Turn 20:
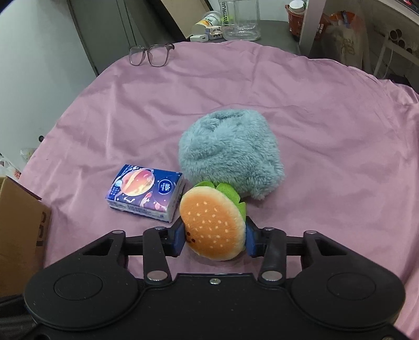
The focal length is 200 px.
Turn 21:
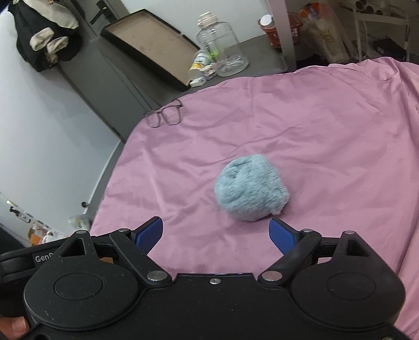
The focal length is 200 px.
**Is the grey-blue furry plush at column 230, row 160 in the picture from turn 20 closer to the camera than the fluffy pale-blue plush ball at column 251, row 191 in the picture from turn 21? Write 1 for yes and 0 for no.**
1

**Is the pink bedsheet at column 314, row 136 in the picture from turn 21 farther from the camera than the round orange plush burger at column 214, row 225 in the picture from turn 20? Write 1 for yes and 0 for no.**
1

